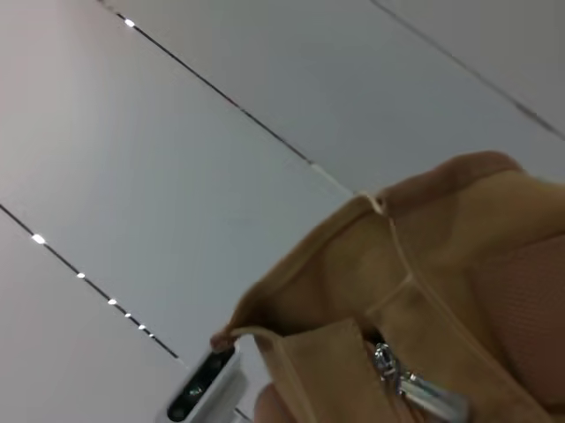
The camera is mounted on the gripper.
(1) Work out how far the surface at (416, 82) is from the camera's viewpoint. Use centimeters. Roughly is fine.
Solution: 67 centimeters from the camera.
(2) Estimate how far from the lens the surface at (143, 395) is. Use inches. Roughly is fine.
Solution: Approximately 30 inches.
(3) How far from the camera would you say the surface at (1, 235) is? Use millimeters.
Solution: That's 819 millimeters.
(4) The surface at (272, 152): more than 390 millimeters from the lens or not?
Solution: Yes
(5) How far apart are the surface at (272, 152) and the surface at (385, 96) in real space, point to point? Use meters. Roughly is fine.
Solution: Estimated: 0.28 meters.
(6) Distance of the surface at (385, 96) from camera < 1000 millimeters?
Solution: Yes
